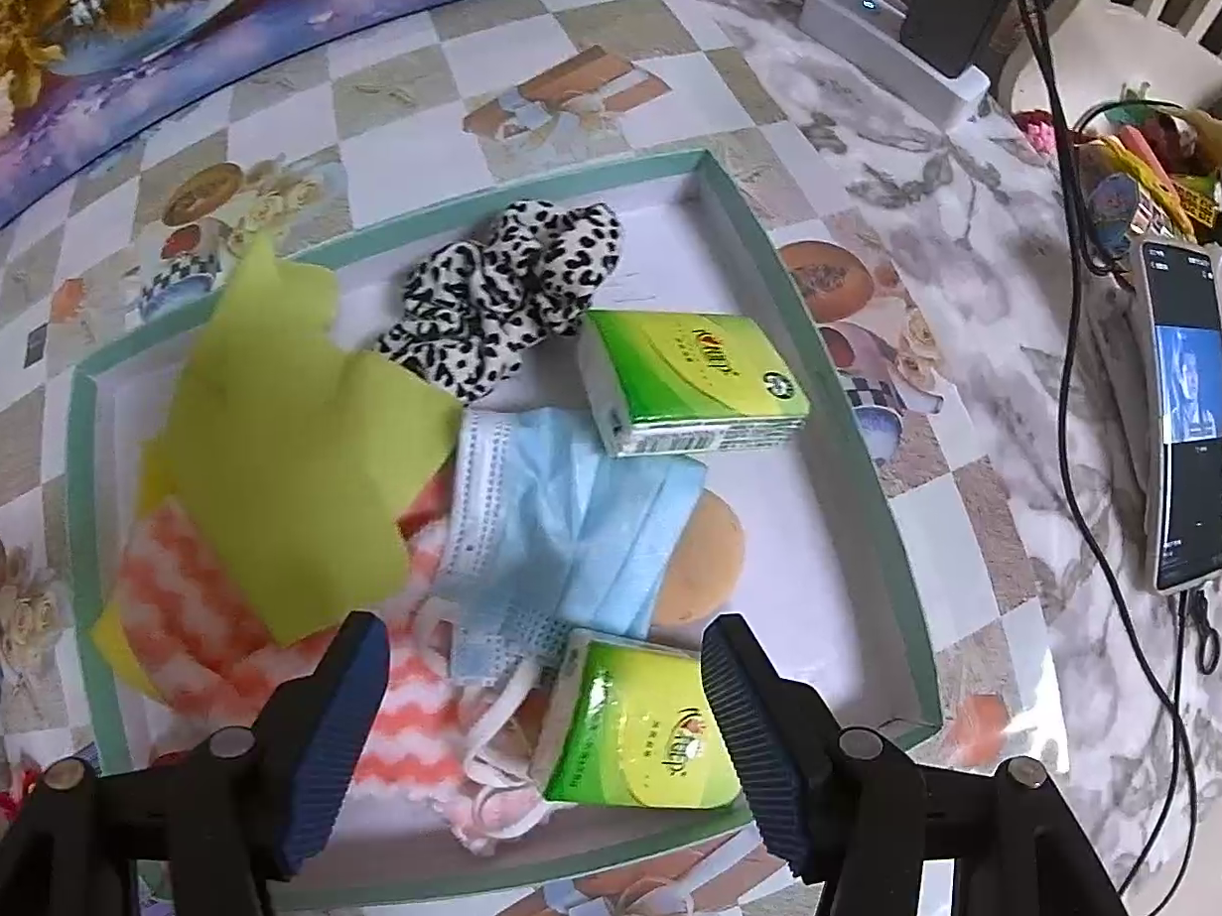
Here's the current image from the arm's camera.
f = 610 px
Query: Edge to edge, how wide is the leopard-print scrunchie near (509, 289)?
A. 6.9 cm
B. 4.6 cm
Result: B
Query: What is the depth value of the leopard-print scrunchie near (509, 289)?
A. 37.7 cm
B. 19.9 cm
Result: B
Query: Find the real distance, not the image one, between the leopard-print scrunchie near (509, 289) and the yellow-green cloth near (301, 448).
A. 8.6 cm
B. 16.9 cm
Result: A
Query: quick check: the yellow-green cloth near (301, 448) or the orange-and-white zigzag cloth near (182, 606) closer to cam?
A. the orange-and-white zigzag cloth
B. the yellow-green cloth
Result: A
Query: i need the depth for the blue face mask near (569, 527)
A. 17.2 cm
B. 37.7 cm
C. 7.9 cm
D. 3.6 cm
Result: A
